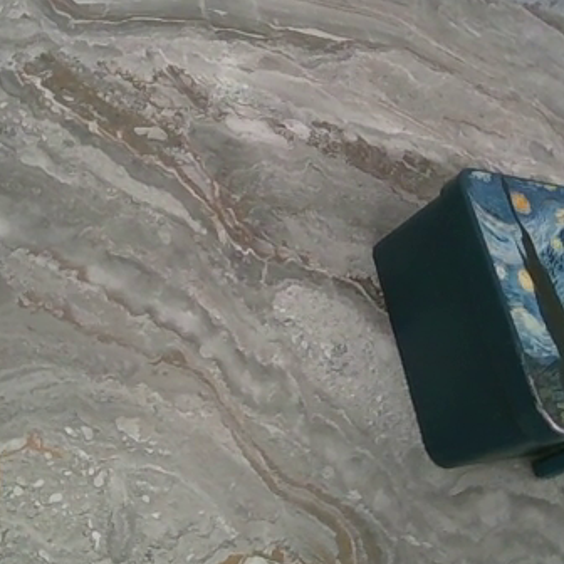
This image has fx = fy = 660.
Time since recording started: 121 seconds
- How far does the arm still need to advance before the fingertips are even with the box located at (x=554, y=309)?
- Roughly 18.5 centimeters.
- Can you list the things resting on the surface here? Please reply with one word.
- Box
- Left of the end effector or right of it, where's the box located at (x=554, y=309)?
- Right, no doubt.
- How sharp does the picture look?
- It looks a little soft, though the main shapes and patterns are still clear.
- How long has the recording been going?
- 121 seconds
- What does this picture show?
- A dark box with a blue and yellow swirling painted design on one face sits on a grey and brown veined stone-patterned surface.
